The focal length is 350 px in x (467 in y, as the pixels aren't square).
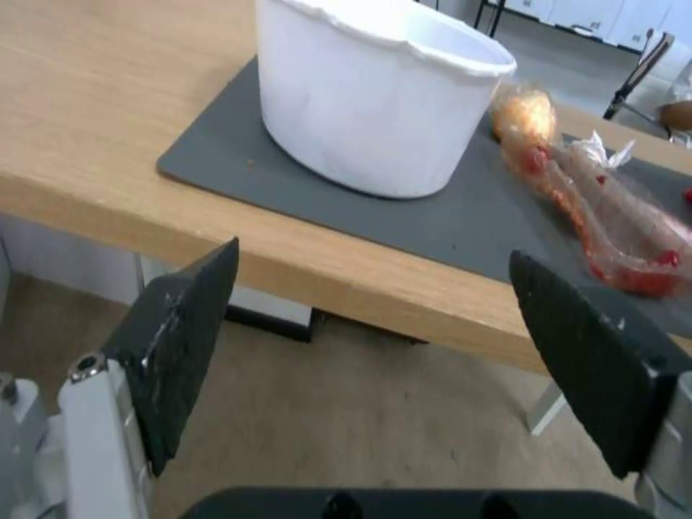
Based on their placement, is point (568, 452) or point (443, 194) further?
point (568, 452)

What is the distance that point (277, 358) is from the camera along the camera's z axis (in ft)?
3.72

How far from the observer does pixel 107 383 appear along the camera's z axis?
7.2 cm

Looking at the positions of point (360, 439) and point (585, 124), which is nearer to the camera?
point (585, 124)

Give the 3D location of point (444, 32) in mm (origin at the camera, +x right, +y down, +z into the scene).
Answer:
(106, -182, 370)

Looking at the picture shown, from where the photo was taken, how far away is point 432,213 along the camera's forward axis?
29.7cm

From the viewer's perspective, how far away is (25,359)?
0.93m

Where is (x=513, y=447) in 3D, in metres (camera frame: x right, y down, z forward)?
(0.547, 0.452, 1.125)

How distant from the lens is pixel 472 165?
1.268 feet

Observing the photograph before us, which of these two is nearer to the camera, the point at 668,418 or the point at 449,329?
the point at 668,418

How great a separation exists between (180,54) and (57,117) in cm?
17.3

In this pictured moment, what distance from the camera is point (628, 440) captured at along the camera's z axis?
7.7 cm

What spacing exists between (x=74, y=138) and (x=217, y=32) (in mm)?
297

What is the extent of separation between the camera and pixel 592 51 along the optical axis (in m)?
2.82

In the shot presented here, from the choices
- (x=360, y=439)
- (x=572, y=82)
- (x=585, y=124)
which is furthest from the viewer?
(x=572, y=82)

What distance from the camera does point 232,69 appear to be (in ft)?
1.33

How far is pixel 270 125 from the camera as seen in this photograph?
29.9 cm

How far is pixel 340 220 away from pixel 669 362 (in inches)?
8.03

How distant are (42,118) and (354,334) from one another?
1.09m

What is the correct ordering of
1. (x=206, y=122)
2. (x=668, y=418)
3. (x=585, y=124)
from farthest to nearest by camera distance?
1. (x=585, y=124)
2. (x=206, y=122)
3. (x=668, y=418)

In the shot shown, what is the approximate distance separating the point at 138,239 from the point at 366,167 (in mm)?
164

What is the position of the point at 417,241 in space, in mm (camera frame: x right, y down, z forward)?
(55, -11, 266)

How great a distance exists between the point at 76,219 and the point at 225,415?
0.83 m
